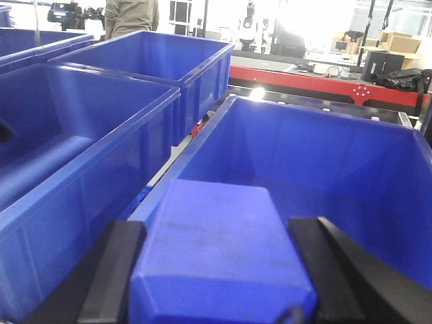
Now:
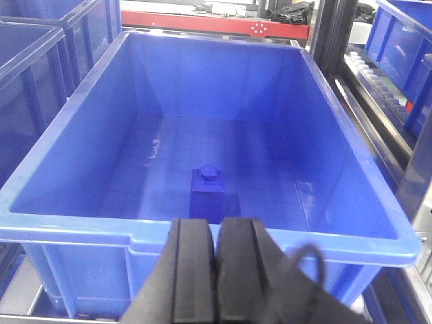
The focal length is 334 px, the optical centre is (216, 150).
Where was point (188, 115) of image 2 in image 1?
[280, 179]
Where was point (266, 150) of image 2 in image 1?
[361, 232]
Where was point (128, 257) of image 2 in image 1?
out of view
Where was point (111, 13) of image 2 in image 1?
[221, 72]
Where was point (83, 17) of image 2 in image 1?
[197, 78]
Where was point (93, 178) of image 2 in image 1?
hidden
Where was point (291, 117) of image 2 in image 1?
[395, 201]
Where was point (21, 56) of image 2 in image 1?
[144, 112]
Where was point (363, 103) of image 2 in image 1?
out of view
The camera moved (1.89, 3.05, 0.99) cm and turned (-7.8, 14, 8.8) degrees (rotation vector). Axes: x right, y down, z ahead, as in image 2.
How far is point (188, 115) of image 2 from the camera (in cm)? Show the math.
Match in image 1: (280, 179)
Lens distortion: small
Corrected for the turn = (280, 179) rotated by (7.8, -14, -8.8) degrees = (198, 130)
Shift in y = 130 − 115 = 15 px
Pixels from centre = 130 − 150 = -20 px
Depth = (focal length × move down − pixels from centre × move ahead) / shift = (334 × 3.05 − (-20) × 0.99) / 15 = (1018.7 − (-19.8)) / 15 = 1038.5 / 15 = 69.2 cm
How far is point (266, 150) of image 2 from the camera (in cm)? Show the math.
Match in image 1: (361, 232)
Lens distortion: small
Corrected for the turn = (361, 232) rotated by (7.8, -14, -8.8) degrees = (276, 166)
Shift in y = 166 − 150 = 16 px
Pixels from centre = 166 − 150 = 16 px
Depth = (focal length × move down − pixels from centre × move ahead) / shift = (334 × 3.05 − 16 × 0.99) / 16 = (1018.7 − 15.84) / 16 = 1002.86 / 16 = 62.7 cm
